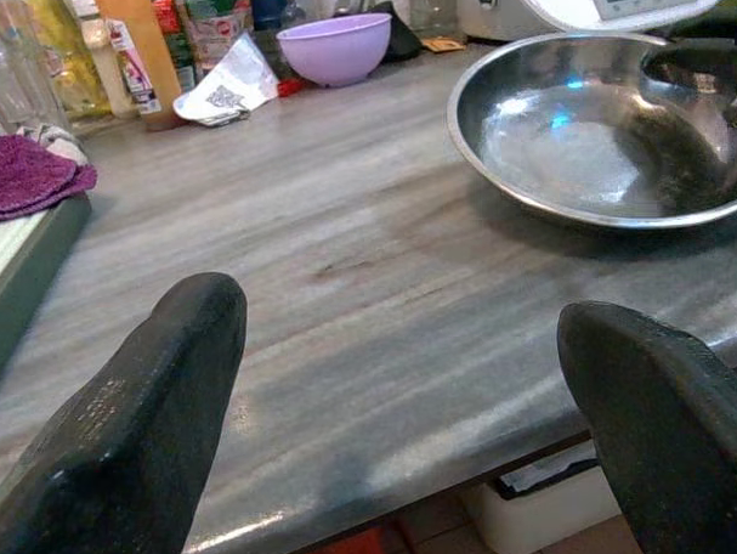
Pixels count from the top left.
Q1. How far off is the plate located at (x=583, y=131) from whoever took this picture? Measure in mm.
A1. Approximately 277 millimeters.

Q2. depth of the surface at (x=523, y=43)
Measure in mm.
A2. Approximately 275 millimeters.

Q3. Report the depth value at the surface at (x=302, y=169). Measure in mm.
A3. Approximately 370 millimeters.

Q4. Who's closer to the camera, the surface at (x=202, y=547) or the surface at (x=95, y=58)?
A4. The surface at (x=202, y=547).

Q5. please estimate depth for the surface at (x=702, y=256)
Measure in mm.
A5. Approximately 208 millimeters.

